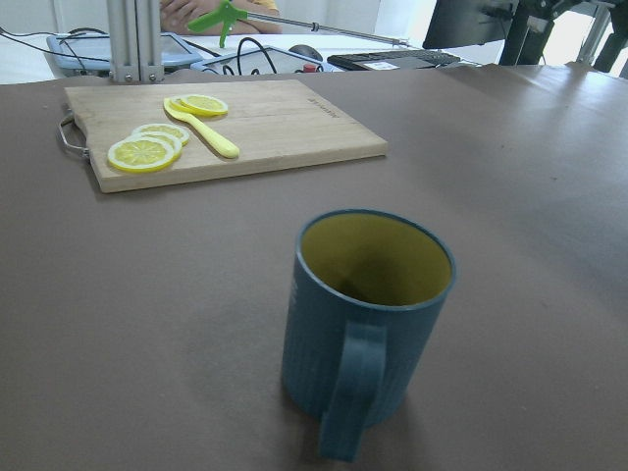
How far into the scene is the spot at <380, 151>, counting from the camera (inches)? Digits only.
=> 21.9
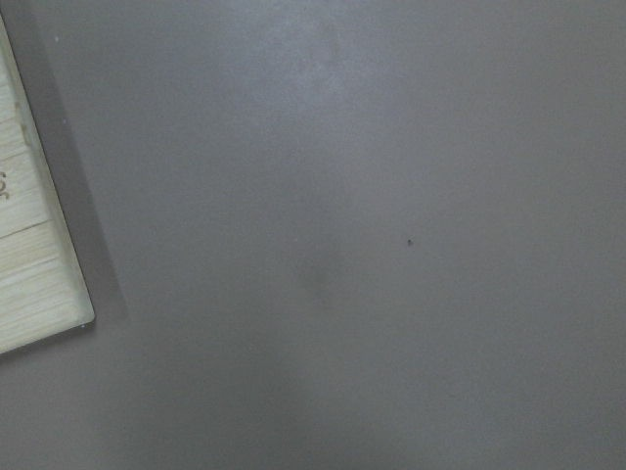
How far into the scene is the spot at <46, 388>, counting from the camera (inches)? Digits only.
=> 11.2
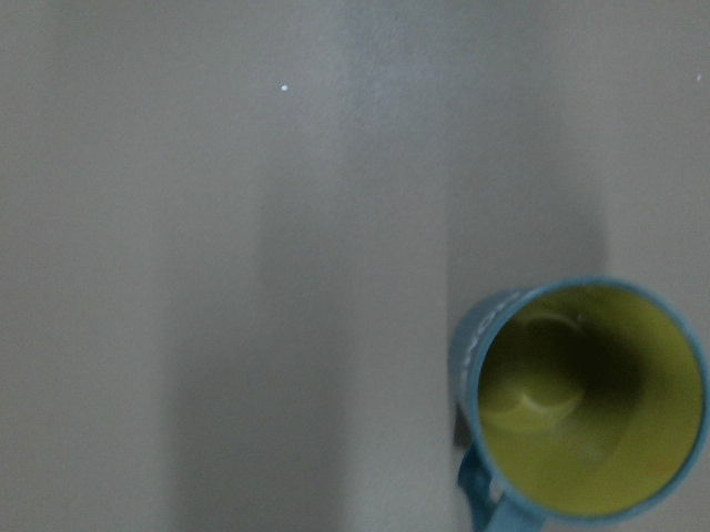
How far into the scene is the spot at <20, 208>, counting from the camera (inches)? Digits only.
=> 11.4
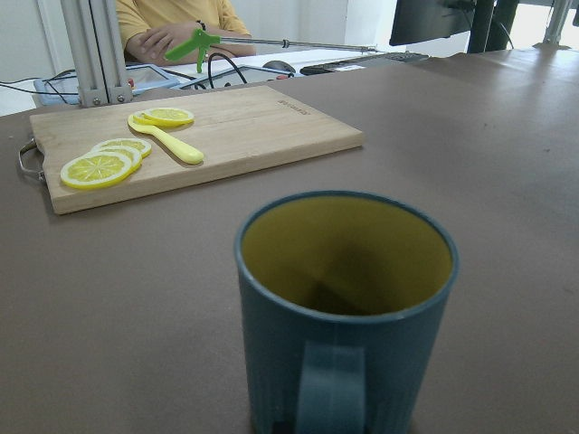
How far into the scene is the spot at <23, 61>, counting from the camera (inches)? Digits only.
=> 81.6
